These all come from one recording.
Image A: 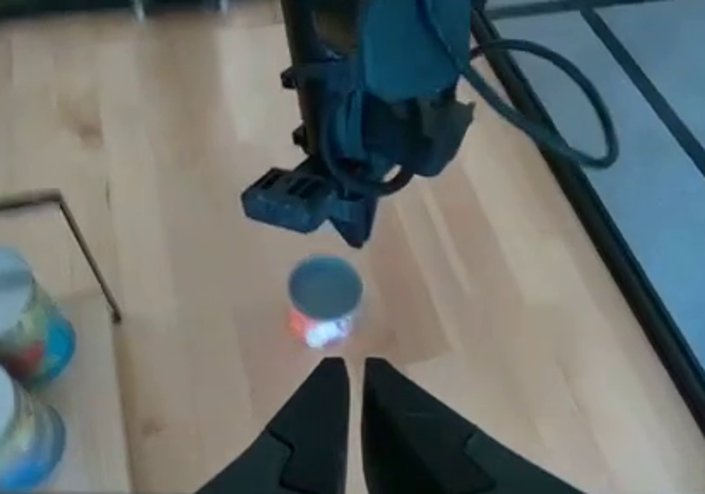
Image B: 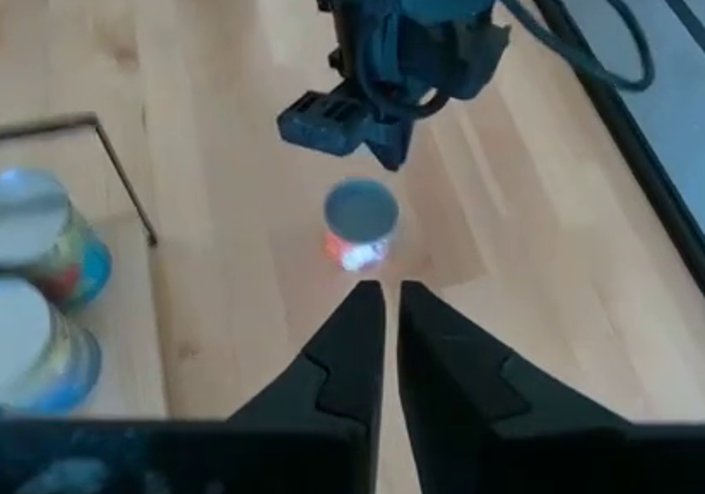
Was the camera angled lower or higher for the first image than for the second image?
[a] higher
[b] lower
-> a
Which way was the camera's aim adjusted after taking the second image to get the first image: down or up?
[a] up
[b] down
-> a
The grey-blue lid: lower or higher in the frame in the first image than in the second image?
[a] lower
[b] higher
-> a
